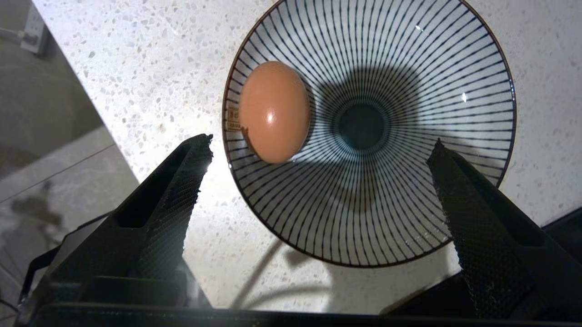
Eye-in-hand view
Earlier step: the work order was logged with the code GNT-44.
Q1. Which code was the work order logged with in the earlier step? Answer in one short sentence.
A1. The work order was logged with the code GNT-44.

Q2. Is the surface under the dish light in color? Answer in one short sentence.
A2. Yes, the surface is light in color.

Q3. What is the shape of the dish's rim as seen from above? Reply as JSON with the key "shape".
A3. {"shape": "round"}

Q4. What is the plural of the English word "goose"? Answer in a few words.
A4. The plural is geese

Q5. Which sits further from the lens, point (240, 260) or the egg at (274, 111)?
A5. Point (240, 260)

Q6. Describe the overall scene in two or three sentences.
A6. A brown egg rests inside a round bowl with dark lines radiating from its center. The bowl sits on a pale speckled surface, with a grey tiled floor visible past its edge. Two dark gripper fingers reach in from the lower left and lower right.

